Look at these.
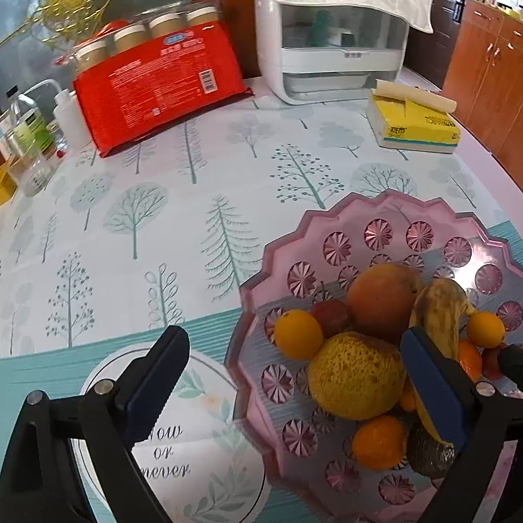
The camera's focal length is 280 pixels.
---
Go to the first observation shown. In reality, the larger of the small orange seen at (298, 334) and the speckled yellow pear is the speckled yellow pear.
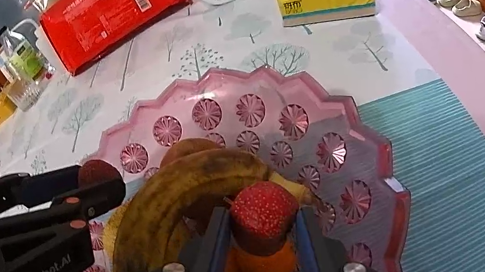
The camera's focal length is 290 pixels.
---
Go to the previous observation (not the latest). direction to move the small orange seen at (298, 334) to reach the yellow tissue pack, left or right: right
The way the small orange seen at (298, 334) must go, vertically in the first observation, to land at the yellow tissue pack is up.
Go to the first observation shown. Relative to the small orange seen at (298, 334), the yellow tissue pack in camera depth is farther.
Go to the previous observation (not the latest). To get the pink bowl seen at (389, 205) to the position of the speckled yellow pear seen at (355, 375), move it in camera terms 5.0 centimeters left, 12.0 centimeters down and 8.4 centimeters back.
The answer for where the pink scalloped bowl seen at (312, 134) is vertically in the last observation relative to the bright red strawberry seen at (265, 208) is up.
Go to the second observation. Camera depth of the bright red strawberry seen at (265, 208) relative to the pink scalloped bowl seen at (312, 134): closer.
